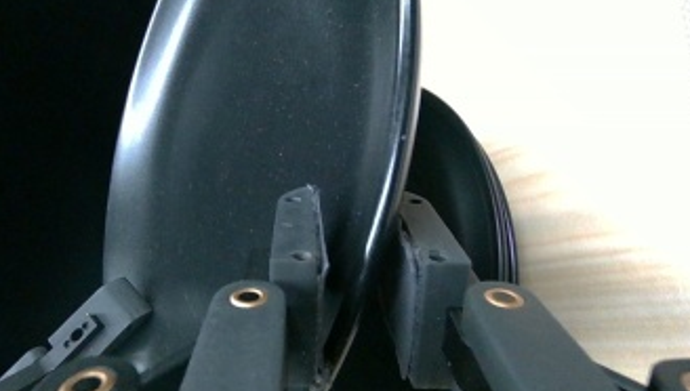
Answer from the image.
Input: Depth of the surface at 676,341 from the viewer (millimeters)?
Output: 128 mm
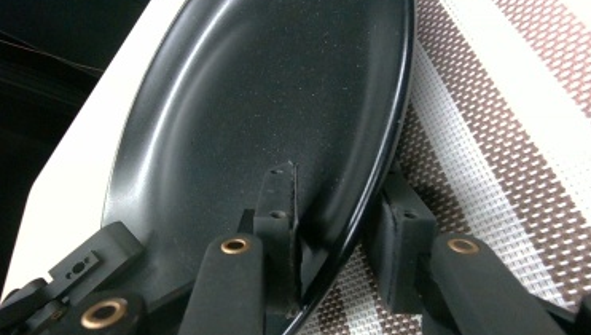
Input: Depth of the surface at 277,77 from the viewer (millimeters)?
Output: 166 mm
